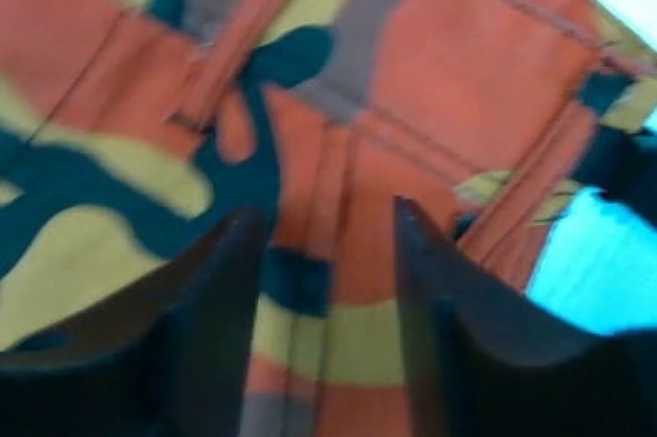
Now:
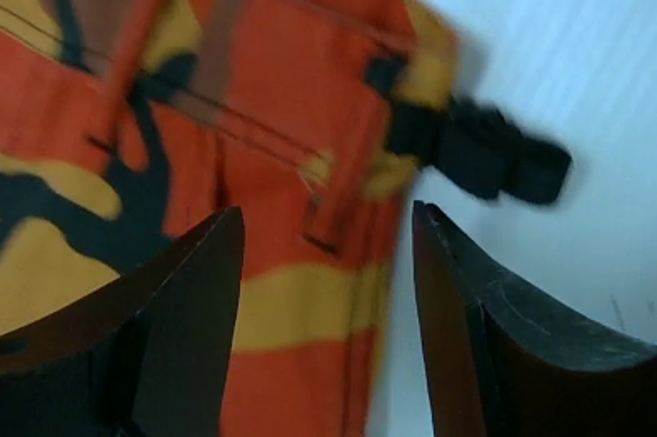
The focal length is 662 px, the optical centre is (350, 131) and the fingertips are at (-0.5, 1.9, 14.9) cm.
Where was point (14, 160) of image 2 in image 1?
[60, 129]
